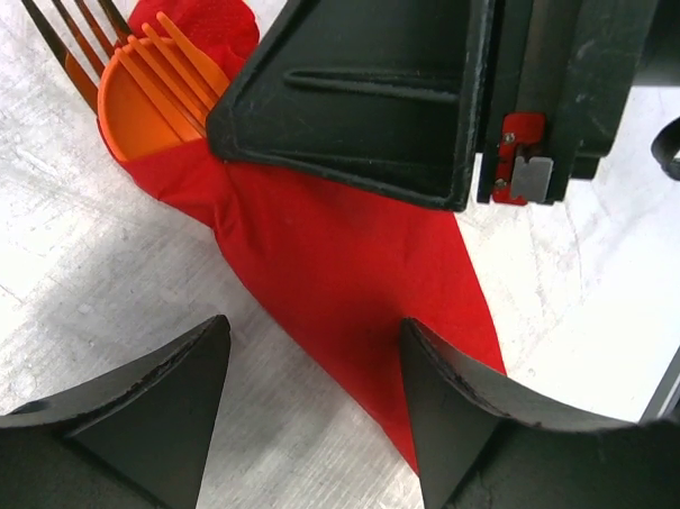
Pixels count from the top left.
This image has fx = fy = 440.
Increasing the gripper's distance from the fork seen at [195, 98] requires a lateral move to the right.
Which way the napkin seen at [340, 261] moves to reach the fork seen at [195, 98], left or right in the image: left.
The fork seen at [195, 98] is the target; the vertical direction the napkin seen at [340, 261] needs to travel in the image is up.
